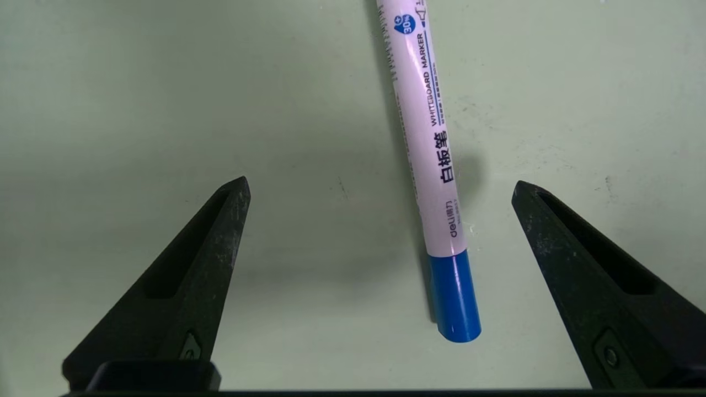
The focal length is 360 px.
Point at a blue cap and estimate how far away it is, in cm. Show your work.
Position in the image: (452, 283)
Opposite edges: (433, 301), (473, 294)
Size in pixels = √((473 - 433)² + (301 - 294)²) = 41 px
True size ≈ 1.6 cm
Depth = focal length × true size / size in pixels = 360 × 1.6 / 41 = 14.0 cm
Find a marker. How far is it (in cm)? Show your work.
Position in the image: (447, 244)
Opposite edges: (412, 172), (453, 165)
Size in pixels = √((453 - 412)² + (172 - 165)²) = 42 px
True size ≈ 1.5 cm
Depth = focal length × true size / size in pixels = 360 × 1.5 / 42 = 12.9 cm
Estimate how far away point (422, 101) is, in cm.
12.3
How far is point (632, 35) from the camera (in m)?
0.139
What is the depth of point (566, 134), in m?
0.145
